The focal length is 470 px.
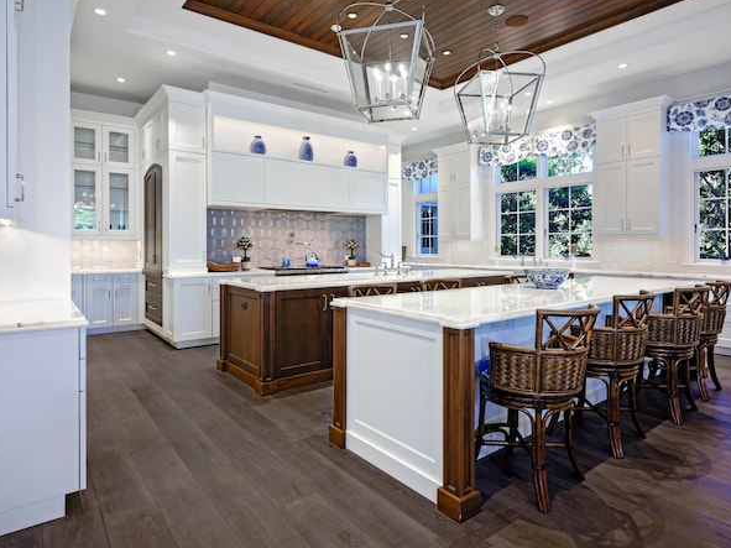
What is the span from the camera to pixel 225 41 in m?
5.01

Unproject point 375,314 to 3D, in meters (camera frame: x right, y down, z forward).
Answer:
(0.05, 0.22, 2.51)

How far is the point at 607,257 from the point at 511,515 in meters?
5.19

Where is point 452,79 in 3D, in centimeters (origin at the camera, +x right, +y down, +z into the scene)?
(119, -266, 633)

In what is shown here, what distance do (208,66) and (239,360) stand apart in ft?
11.5

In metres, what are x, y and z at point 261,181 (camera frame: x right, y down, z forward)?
(-1.36, -1.21, 6.09)

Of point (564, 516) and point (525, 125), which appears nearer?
point (564, 516)

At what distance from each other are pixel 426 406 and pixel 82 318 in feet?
5.28

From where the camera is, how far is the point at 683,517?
6.62ft

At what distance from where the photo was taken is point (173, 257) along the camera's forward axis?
5.52 m

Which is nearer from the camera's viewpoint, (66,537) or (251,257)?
(66,537)

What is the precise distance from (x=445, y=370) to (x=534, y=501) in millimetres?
759

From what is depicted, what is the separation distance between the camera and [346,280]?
433 cm

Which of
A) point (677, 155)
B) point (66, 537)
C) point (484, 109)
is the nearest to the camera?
point (66, 537)

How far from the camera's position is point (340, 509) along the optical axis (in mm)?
2100

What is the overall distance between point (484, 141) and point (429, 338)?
68.9 inches

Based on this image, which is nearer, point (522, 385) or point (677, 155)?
point (522, 385)

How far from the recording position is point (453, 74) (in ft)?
20.3

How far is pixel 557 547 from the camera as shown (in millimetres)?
1822

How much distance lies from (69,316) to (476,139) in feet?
8.70

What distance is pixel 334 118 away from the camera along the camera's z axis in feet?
21.9

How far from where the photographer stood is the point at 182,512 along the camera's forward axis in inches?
82.1

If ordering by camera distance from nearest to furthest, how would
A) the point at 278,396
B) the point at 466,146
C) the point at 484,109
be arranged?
the point at 484,109, the point at 278,396, the point at 466,146
